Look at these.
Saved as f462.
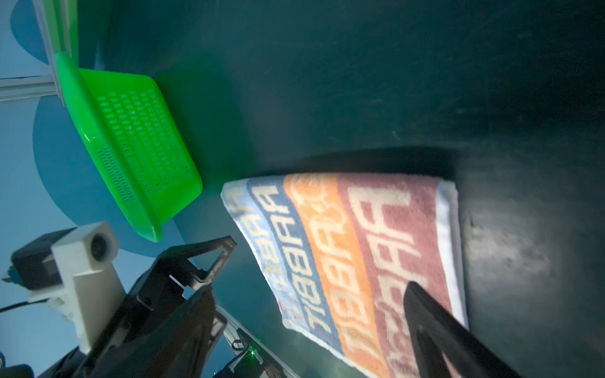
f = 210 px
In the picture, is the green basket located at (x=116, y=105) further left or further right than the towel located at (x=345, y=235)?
left
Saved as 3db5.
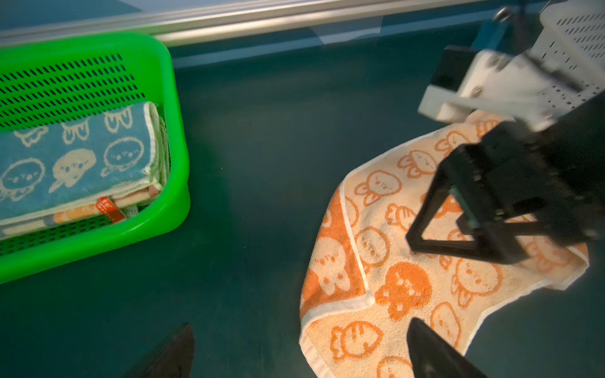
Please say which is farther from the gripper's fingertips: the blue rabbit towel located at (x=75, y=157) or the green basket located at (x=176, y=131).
the blue rabbit towel
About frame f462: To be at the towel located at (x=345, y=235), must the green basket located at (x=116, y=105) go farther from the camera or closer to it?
closer
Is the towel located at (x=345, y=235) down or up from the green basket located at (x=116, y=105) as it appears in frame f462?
down
